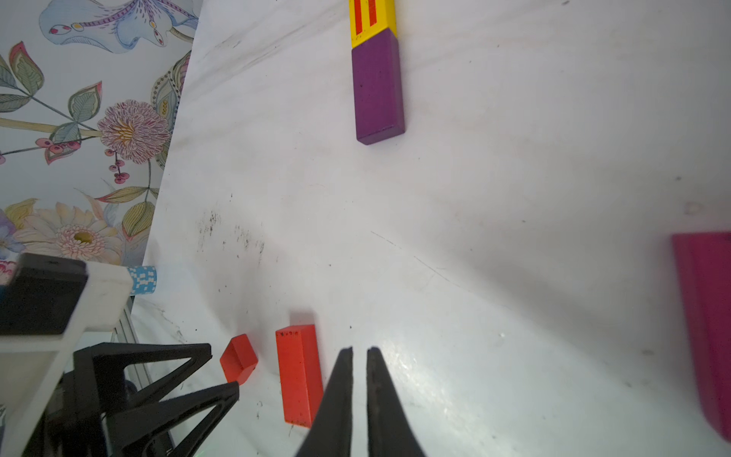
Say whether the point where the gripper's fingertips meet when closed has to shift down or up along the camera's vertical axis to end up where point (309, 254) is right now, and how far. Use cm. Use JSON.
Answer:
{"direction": "up", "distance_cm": 2.5}

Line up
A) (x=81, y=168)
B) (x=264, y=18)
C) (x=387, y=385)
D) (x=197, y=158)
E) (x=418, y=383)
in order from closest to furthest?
(x=387, y=385) < (x=418, y=383) < (x=264, y=18) < (x=197, y=158) < (x=81, y=168)

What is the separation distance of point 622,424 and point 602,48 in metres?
0.142

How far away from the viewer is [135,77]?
37.1cm

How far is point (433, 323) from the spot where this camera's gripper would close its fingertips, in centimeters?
6.3

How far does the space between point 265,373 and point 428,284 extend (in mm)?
172

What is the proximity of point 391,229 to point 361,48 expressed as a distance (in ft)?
0.360

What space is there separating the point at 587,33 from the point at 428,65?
72mm

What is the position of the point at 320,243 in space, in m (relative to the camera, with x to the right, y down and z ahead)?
(-0.028, 0.017, 0.195)

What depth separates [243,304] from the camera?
0.249 metres

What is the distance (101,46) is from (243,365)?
423mm

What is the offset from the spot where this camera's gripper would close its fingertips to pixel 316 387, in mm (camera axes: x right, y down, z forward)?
(-29, 60, 86)

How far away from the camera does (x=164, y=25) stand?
369mm

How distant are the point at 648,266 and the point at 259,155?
0.264 m

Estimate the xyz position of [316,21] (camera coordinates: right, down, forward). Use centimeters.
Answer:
(-3.3, -15.2, 21.0)

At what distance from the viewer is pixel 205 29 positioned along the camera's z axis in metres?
0.329

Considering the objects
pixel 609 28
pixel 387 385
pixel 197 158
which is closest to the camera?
pixel 387 385

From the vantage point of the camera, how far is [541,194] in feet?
0.386

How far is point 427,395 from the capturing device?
0.466 feet

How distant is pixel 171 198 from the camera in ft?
1.189

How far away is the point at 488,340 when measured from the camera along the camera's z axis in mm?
127

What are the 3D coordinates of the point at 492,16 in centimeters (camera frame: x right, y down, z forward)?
(7.1, -9.9, 13.3)

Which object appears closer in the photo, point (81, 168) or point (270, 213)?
point (270, 213)

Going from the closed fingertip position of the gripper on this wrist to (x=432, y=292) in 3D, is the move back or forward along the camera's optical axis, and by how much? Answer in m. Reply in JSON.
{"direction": "forward", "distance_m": 0.049}

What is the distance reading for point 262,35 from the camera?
255mm

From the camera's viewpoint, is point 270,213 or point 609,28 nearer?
point 609,28

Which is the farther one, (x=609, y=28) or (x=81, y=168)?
(x=81, y=168)
